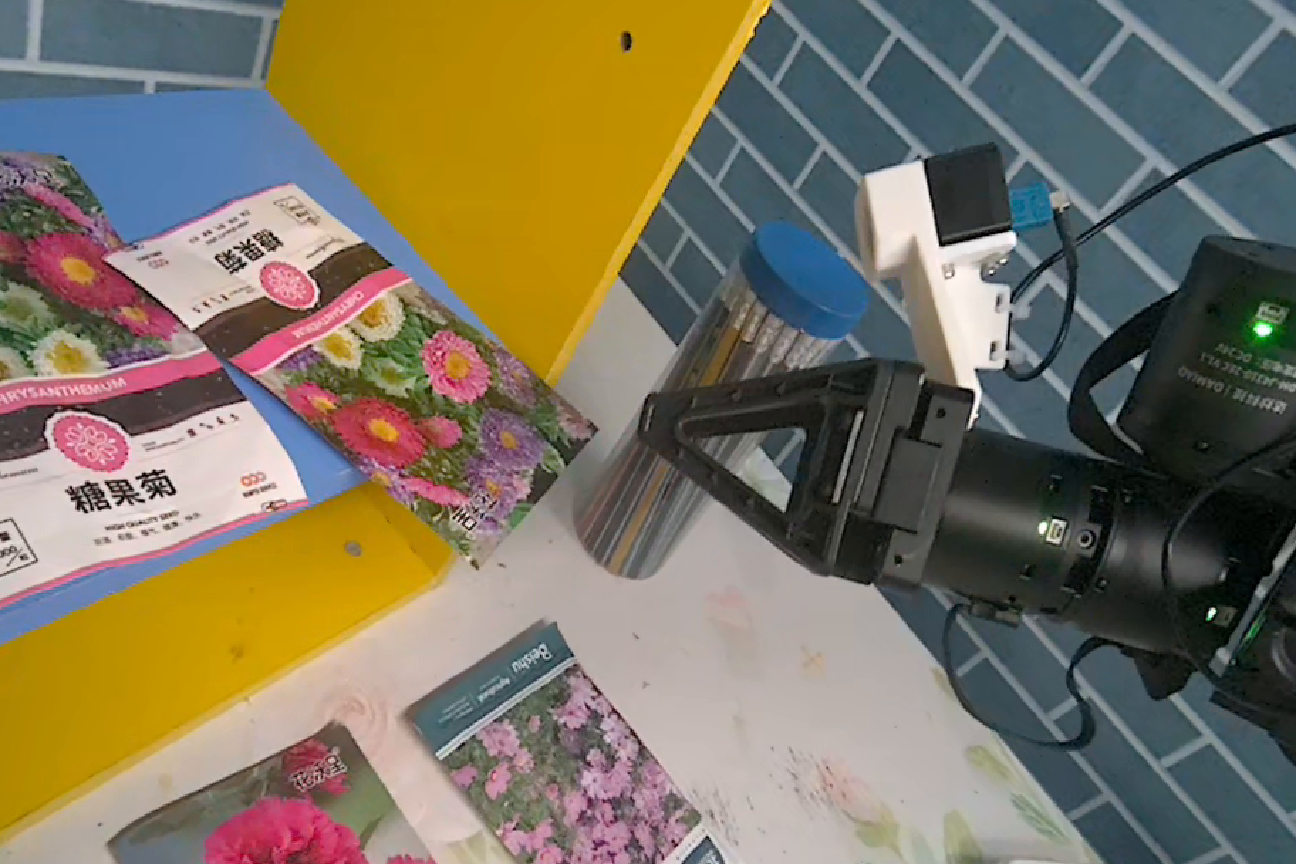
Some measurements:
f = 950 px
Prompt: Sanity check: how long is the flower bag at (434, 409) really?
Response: Looks like 16.9 centimeters.

